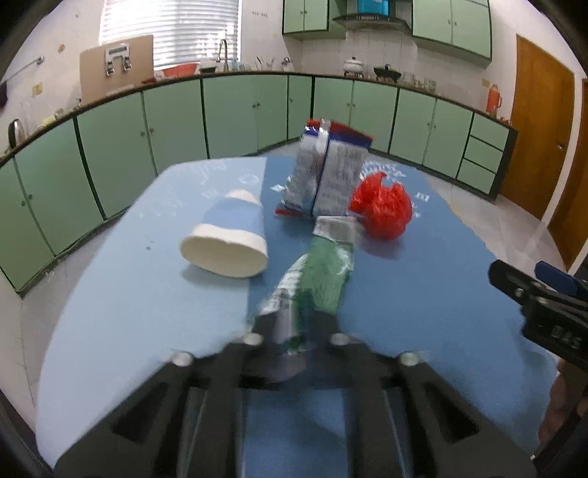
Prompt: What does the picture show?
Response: A black gripper reaches over a table holding several packages, a red bundle and a pale cup-like item, in a kitchen with green cabinets.

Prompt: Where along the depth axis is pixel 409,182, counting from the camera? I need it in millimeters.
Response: 377

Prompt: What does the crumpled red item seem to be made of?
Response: Thin plastic

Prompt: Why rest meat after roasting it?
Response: Resting lets the juices settle so the meat stays moist when cut.

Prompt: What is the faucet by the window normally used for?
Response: It is used to run water for washing and filling things.

